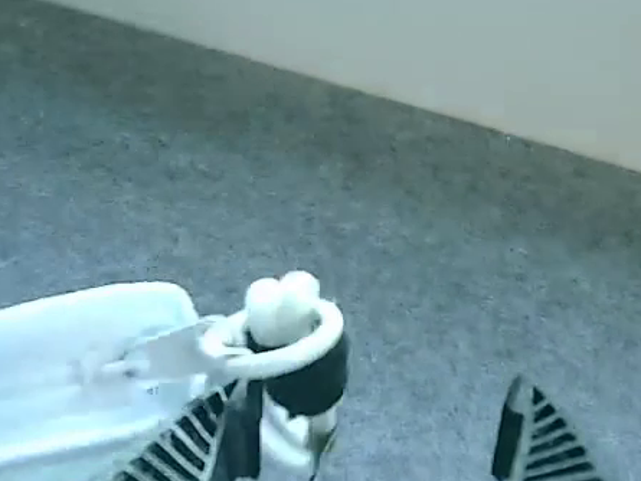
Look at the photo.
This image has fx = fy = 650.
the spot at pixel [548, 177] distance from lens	49.7 centimetres.
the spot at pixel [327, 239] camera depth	42.0 centimetres.
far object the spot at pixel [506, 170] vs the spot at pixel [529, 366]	The spot at pixel [506, 170].
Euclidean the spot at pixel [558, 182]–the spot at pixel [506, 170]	4.0 centimetres.
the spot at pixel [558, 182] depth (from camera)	49.5 centimetres.
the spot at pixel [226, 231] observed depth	40.9 centimetres.
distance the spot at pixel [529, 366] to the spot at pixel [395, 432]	9.6 centimetres.
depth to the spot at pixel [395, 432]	34.0 centimetres.
